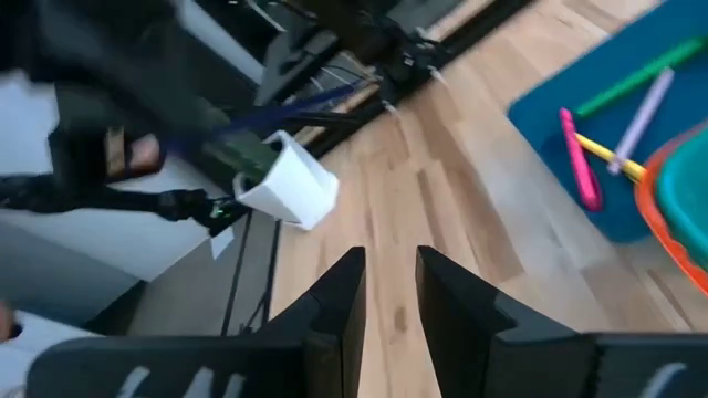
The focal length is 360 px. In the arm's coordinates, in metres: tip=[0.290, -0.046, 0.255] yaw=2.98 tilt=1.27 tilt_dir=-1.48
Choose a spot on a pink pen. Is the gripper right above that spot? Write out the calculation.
Pink pen: at (589, 187)
Spot straight below the gripper: below the image
Offset right in the image ≈ 0.078 m
Offset up in the image ≈ 0.200 m
Image right, in the arm's axes = (cos(yaw), sin(yaw)) = (cos(2.98), sin(2.98)) = (-0.987, 0.161)
Image up, in the arm's axes = (-sin(yaw), cos(yaw)) = (-0.161, -0.987)
Move = offset right × image right + offset up × image up = 0.078 × (-0.987, 0.161) + 0.200 × (-0.161, -0.987) = (-0.109, -0.185) m
Target = tip + move = (0.290, -0.046) + (-0.109, -0.185) = (0.181, -0.231) m
Length of the move = √((-0.109)² + (-0.185)²) = 0.215 m
Lined up (within 0.02 m)? 0.215 ≥ 0.02, so no
